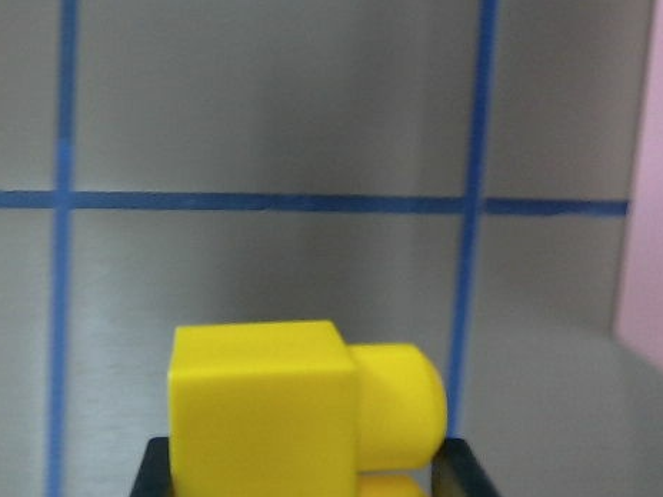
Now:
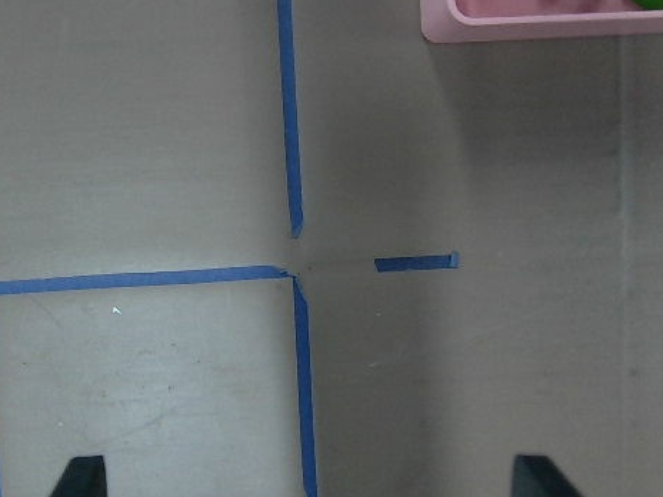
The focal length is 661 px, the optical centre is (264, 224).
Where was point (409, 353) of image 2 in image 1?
out of view
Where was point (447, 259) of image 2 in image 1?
out of view
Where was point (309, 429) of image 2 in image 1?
out of view
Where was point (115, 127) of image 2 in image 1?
hidden
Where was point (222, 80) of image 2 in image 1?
hidden
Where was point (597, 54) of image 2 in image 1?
out of view
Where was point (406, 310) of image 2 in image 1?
out of view
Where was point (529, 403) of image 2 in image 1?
out of view
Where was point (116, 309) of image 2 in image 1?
out of view
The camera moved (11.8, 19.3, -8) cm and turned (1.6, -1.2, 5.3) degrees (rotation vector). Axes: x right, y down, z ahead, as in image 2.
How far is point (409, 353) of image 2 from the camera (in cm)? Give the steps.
In image 1: out of view, so can't triangulate
Depth ≈ 49.2 cm
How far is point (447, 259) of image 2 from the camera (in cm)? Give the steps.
In image 1: out of view, so can't triangulate
Depth ≈ 48.6 cm
